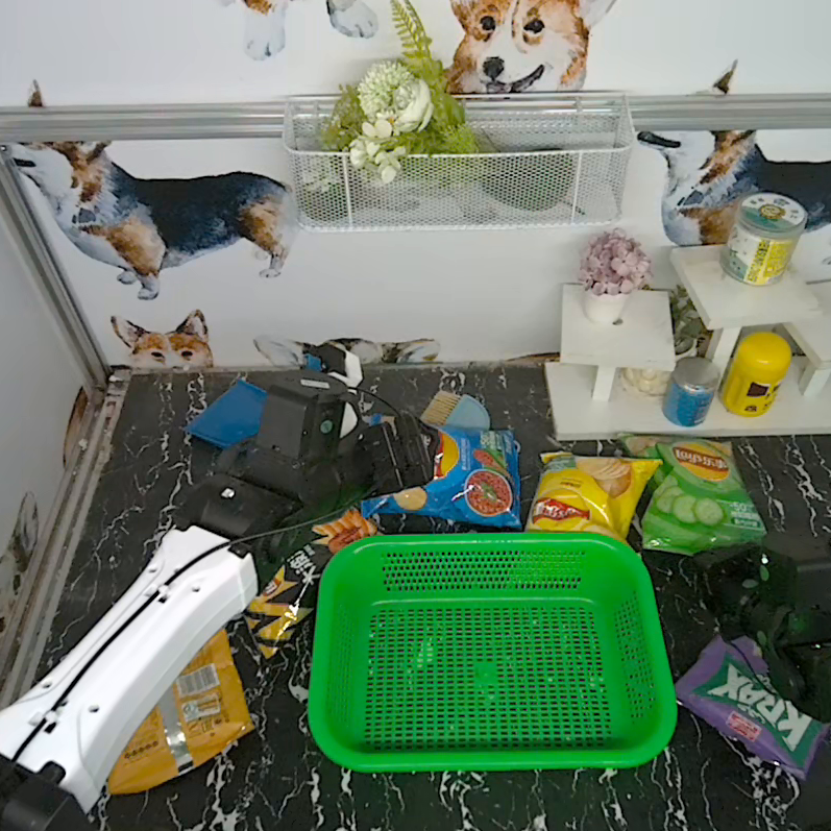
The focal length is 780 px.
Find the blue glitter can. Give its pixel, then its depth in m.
(690, 391), 1.097 m
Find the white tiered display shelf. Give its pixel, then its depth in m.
(703, 353), 1.145 m
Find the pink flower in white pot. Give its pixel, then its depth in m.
(612, 264), 0.998 m
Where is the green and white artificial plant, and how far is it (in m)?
(401, 107), 0.793 m
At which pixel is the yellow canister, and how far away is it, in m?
(756, 370), 1.085 m
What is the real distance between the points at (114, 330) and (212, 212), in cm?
29.0
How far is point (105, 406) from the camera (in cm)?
122.7
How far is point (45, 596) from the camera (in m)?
1.016
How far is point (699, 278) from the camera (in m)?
1.032
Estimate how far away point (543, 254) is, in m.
1.121
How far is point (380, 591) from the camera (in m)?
0.948
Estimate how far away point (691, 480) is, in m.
0.981
